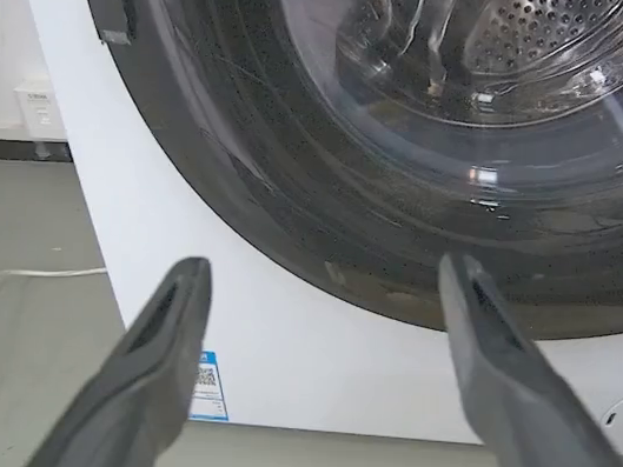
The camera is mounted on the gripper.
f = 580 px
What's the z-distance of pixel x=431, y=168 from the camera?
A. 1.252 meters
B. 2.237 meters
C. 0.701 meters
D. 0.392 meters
D. 0.392 meters
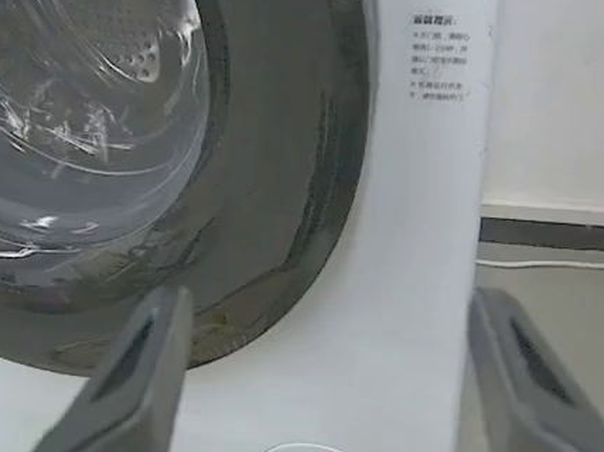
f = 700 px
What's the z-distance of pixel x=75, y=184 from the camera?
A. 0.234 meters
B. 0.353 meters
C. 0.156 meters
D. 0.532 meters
D. 0.532 meters
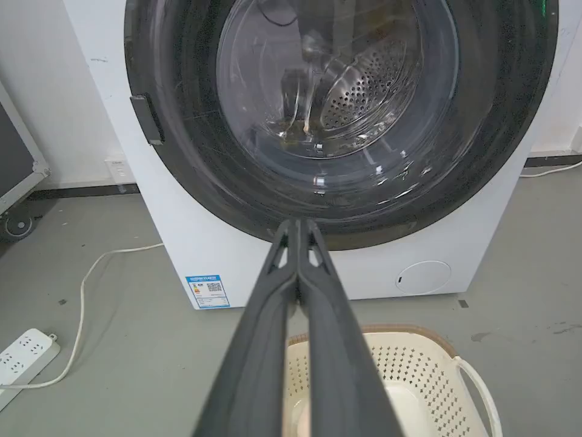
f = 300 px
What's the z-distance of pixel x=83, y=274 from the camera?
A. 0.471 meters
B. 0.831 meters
B. 0.831 meters
